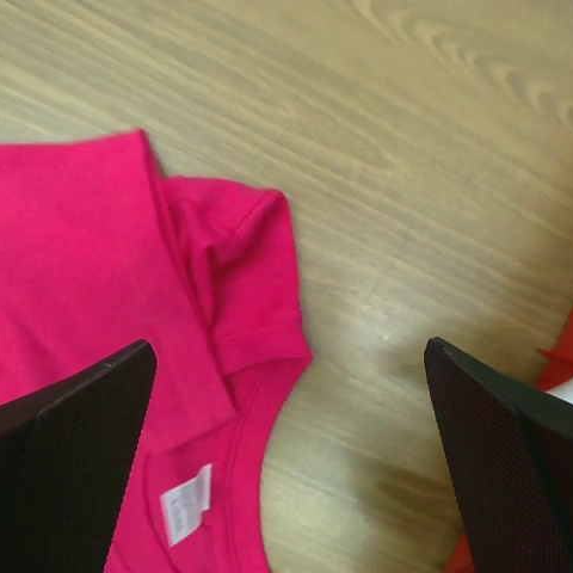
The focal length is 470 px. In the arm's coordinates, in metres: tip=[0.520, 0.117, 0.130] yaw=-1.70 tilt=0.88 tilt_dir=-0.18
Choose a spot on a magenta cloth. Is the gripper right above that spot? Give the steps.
Magenta cloth: pixel (65, 253)
Going straight down, the gripper lands at: (282, 328)
Offset right in the picture ~ -0.114 m
Offset up in the picture ~ 0.041 m
Picture right, in the arm's axes = (cos(yaw), sin(yaw)) = (cos(-1.70), sin(-1.70)) = (-0.129, -0.992)
Picture up, in the arm's axes = (-sin(yaw), cos(yaw)) = (0.992, -0.129)
Move = offset right * picture right + offset up * picture up = -0.114 * (-0.129, -0.992) + 0.041 * (0.992, -0.129) = (0.055, 0.108) m
New position = tip + move = (0.520, 0.117) + (0.055, 0.108) = (0.575, 0.225) m
Distance to move = sqrt(0.055**2 + 0.108**2) = 0.121 m
Lined up (within 0.02 m)? 0.121 >= 0.02, so no
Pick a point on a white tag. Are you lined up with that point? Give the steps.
White tag: pixel (184, 504)
Going straight down, the gripper lands at: (282, 328)
Offset right in the picture ~ -0.051 m
Offset up in the picture ~ -0.087 m
Picture right, in the arm's axes = (cos(yaw), sin(yaw)) = (cos(-1.70), sin(-1.70)) = (-0.129, -0.992)
Picture up, in the arm's axes = (-sin(yaw), cos(yaw)) = (0.992, -0.129)
Move = offset right * picture right + offset up * picture up = -0.051 * (-0.129, -0.992) + (-0.087) * (0.992, -0.129) = (-0.080, 0.062) m
New position = tip + move = (0.520, 0.117) + (-0.080, 0.062) = (0.440, 0.179) m
Distance to move = sqrt((-0.080)**2 + 0.062**2) = 0.101 m
Lined up (within 0.02 m)? 0.101 >= 0.02, so no
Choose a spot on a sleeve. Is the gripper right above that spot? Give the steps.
Sleeve: pixel (236, 250)
Going straight down, the gripper lands at: (282, 328)
Offset right in the picture ~ -0.024 m
Offset up in the picture ~ 0.041 m
Picture right, in the arm's axes = (cos(yaw), sin(yaw)) = (cos(-1.70), sin(-1.70)) = (-0.129, -0.992)
Picture up, in the arm's axes = (-sin(yaw), cos(yaw)) = (0.992, -0.129)
Move = offset right * picture right + offset up * picture up = -0.024 * (-0.129, -0.992) + 0.041 * (0.992, -0.129) = (0.044, 0.019) m
New position = tip + move = (0.520, 0.117) + (0.044, 0.019) = (0.564, 0.136) m
Distance to move = sqrt(0.044**2 + 0.019**2) = 0.048 m
Lined up (within 0.02 m)? 0.048 >= 0.02, so no
